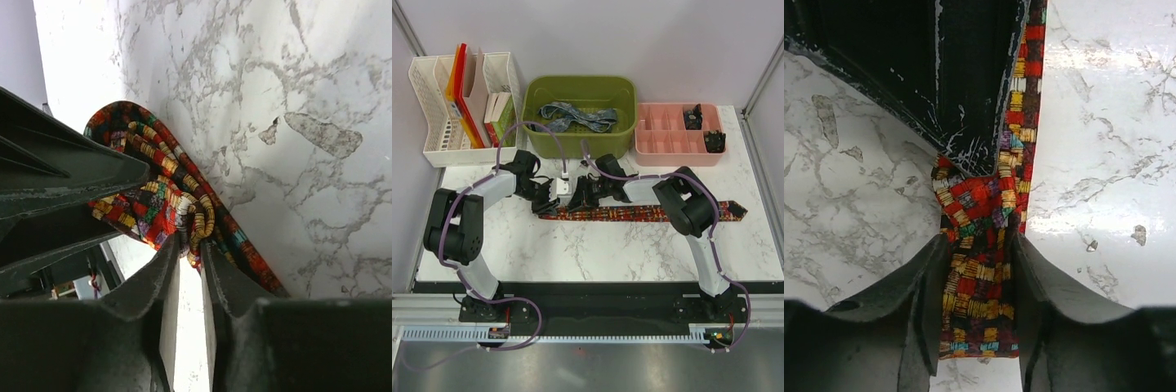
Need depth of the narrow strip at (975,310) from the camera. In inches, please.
roughly 5.7 inches

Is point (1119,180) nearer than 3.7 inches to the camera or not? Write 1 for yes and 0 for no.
0

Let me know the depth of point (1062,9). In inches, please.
roughly 6.3 inches

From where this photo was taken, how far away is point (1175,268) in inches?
roughly 6.9 inches

